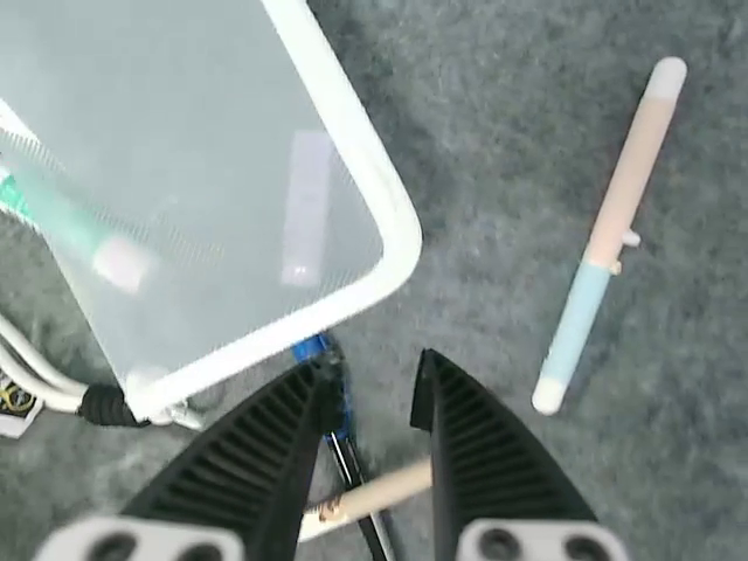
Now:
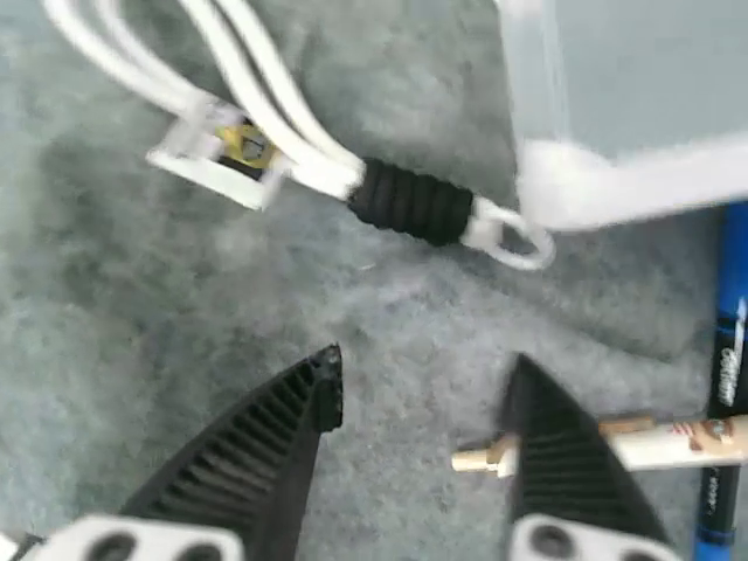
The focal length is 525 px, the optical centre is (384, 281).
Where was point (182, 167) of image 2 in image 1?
out of view
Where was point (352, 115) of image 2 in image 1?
[81, 360]
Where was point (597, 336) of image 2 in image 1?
hidden
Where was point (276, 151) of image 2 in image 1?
[39, 393]
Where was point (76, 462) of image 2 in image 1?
out of view
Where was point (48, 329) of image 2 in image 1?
out of view
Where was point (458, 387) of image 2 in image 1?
hidden
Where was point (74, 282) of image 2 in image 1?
out of view
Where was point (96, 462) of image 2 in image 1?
out of view
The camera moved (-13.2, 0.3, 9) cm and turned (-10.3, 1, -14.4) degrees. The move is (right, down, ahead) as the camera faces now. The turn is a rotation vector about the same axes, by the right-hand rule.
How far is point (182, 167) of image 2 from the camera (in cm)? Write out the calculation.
In image 1: out of view, so can't triangulate
Depth by eye ≈ 14.7 cm
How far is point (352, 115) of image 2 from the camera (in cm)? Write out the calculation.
In image 1: (81, 360)
Lens distortion: small
With the camera's turn undone = (81, 360) rotated by (10.3, -1, 14.4) degrees = (70, 187)
Disparity in x = 70 − 352 = -282 px
Pixels from centre = 70 − 384 = -314 px
Depth = (focal length × move right − pixels from centre × move ahead) / disparity = (525 × (-13.2) − (-314) × 9) / (-282) = (-6930 − (-2826)) / (-282) = -4104 / (-282) = 14.6 cm
